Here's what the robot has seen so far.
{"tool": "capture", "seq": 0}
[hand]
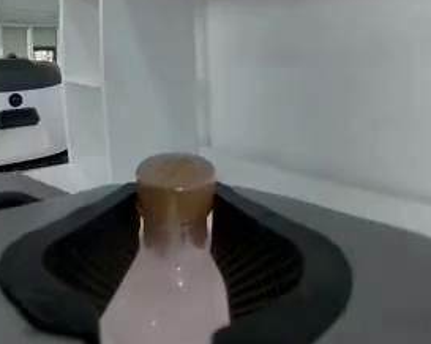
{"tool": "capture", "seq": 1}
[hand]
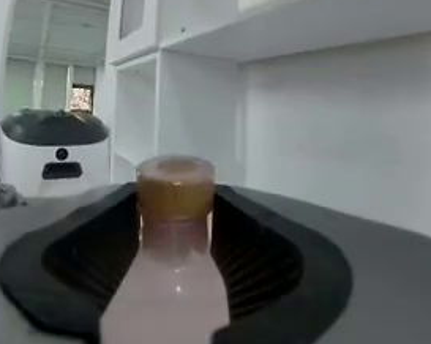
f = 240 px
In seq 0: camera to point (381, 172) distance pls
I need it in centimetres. 37.9
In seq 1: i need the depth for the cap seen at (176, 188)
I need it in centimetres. 9.8
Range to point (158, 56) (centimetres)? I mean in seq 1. 42.7
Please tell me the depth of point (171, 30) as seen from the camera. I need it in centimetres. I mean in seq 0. 41.2
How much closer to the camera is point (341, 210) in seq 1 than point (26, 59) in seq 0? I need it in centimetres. 22.3
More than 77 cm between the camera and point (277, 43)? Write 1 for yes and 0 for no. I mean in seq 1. 0
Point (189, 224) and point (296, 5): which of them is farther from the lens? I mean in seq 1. point (296, 5)
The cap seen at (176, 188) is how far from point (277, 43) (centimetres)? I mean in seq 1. 38.2
